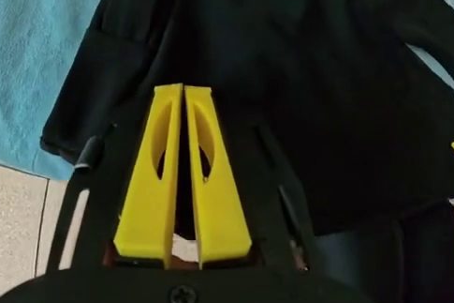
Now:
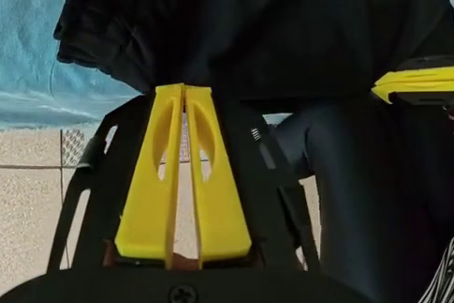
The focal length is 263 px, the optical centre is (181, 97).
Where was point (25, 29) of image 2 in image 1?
[9, 95]
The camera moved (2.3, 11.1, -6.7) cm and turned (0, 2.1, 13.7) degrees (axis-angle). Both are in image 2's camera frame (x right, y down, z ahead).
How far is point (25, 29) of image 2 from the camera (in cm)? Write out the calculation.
In image 1: (9, 95)
Lens distortion: too large to triangulate
Depth by eye: about 26.2 cm
